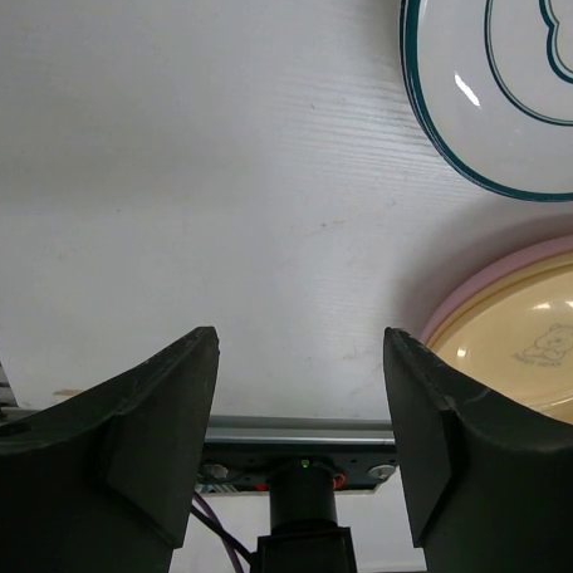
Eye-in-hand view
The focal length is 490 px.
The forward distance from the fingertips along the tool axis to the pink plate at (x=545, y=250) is 10.9 cm.
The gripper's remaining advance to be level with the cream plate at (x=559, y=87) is 12.6 cm.
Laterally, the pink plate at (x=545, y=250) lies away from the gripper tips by 13.8 cm to the right.
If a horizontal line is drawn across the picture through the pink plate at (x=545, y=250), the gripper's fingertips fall below it.
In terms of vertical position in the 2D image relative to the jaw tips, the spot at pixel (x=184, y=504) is further down.
